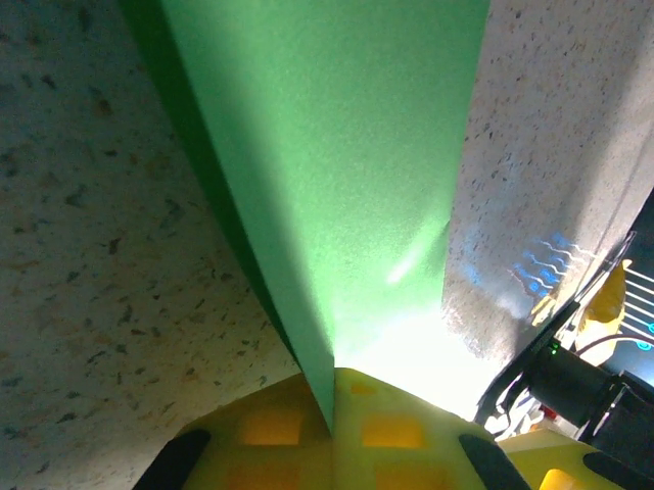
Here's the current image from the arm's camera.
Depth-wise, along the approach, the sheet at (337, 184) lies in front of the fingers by 1.8 cm.
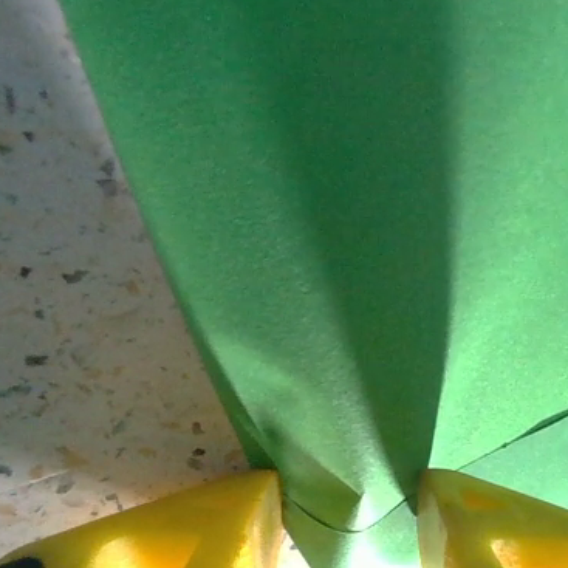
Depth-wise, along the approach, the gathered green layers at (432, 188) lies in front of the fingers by 0.8 cm.
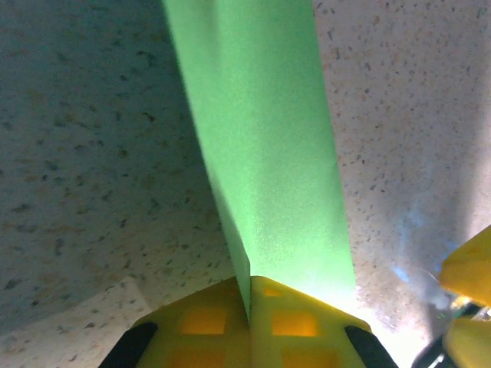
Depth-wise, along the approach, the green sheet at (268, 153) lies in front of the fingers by 3.9 cm.
